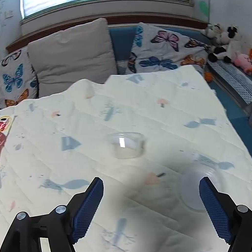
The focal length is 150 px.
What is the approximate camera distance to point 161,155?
268 mm

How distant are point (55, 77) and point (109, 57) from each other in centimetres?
39.6

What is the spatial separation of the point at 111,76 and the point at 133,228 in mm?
399

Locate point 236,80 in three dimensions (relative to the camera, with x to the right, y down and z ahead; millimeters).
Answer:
(749, -345, 809)

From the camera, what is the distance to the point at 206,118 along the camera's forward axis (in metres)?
0.327

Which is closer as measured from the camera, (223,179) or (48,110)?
(223,179)

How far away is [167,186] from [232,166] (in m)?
0.144

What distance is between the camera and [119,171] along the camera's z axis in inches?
9.92

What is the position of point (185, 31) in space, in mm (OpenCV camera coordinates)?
(446, -788, 988)

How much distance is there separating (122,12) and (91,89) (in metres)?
1.423

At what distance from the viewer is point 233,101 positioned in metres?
0.865

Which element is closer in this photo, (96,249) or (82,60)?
(96,249)

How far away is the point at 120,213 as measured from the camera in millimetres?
202

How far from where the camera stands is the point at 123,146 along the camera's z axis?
0.288m

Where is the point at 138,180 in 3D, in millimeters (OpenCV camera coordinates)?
(20, 91, 238)

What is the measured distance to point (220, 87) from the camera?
0.988 m

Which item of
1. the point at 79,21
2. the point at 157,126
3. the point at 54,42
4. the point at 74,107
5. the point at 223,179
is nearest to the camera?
the point at 223,179

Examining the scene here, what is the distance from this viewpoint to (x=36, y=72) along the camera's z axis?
935 mm

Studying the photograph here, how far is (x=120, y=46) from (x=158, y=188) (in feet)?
3.386

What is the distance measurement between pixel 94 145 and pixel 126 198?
0.404 feet

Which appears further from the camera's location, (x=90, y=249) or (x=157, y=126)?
(x=157, y=126)

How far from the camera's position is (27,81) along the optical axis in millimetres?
912

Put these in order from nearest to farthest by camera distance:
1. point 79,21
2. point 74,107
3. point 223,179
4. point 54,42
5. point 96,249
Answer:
point 96,249, point 223,179, point 74,107, point 54,42, point 79,21
